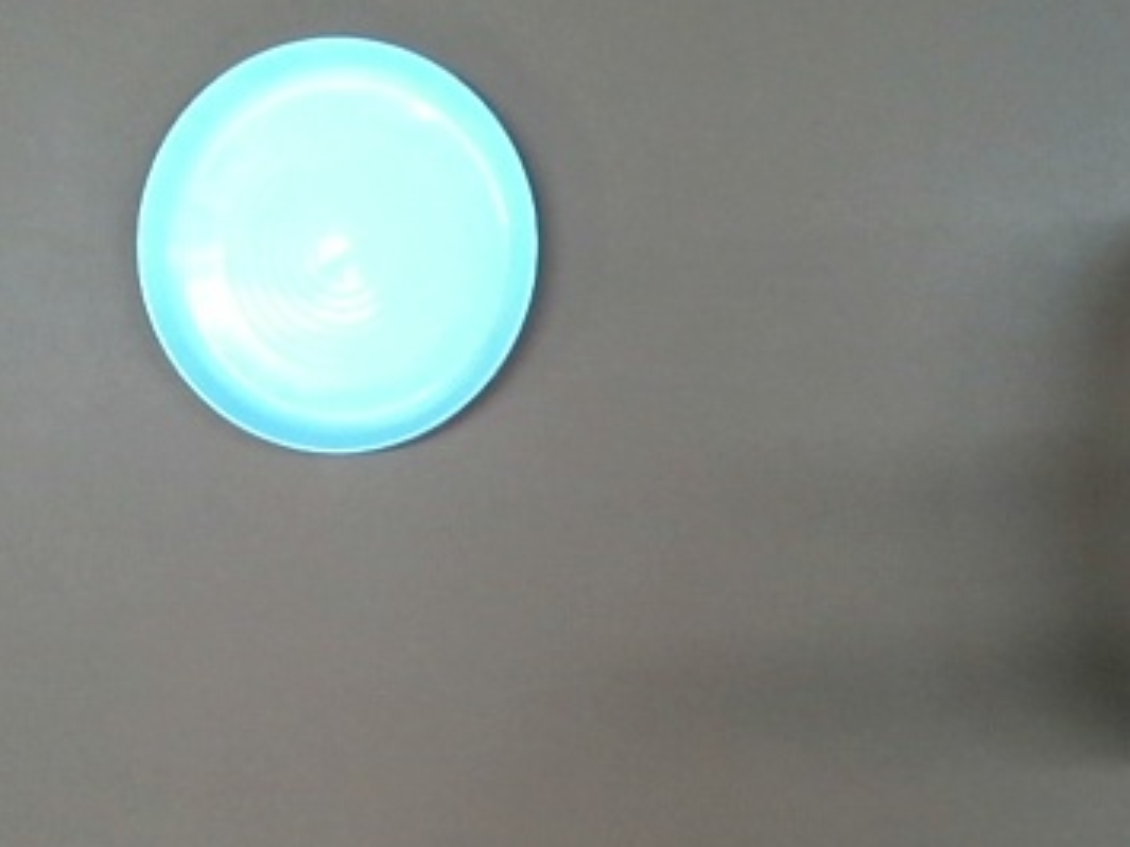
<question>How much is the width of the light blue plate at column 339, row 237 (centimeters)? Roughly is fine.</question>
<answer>18 centimetres</answer>
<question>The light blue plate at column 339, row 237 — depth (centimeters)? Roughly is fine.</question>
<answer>58 centimetres</answer>
